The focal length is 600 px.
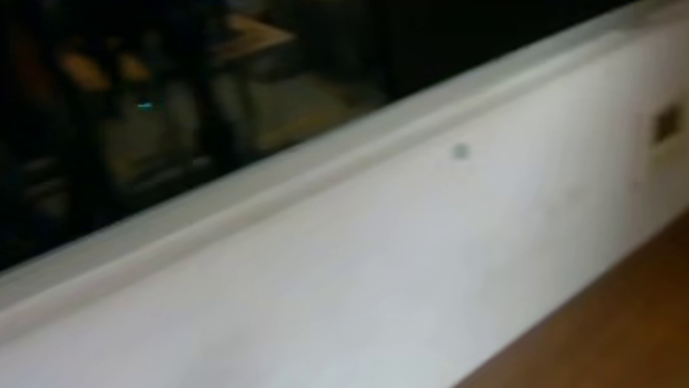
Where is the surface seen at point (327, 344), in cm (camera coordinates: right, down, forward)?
(-1.6, 16.2, 64.3)

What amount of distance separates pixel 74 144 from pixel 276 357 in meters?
0.272

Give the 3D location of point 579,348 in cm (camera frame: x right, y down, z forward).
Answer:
(33.2, 21.9, 79.9)

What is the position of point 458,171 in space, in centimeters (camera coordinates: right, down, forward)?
(13.0, -2.5, 66.7)

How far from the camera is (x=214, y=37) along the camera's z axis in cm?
58.6

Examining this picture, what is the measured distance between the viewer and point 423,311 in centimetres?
71.0

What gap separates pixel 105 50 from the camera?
55.2 centimetres

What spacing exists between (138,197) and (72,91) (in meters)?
0.106

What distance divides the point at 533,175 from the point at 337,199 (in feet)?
0.960

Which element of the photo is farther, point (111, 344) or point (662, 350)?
point (662, 350)

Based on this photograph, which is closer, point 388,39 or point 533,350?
point 388,39

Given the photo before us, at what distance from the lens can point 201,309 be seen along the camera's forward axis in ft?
1.798

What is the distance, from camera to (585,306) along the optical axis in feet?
2.854

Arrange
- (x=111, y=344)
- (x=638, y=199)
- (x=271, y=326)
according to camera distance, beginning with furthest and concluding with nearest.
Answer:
1. (x=638, y=199)
2. (x=271, y=326)
3. (x=111, y=344)

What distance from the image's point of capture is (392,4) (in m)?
0.621

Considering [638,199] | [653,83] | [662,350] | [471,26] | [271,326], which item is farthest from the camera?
[638,199]

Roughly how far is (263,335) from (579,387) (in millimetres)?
430

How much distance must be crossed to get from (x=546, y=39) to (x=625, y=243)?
1.285 ft

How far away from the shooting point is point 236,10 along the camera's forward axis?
0.585 metres

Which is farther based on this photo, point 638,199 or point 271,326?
point 638,199

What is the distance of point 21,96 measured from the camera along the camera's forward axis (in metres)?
0.535

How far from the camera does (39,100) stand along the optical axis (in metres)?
0.542

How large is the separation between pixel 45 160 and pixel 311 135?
24.1 cm
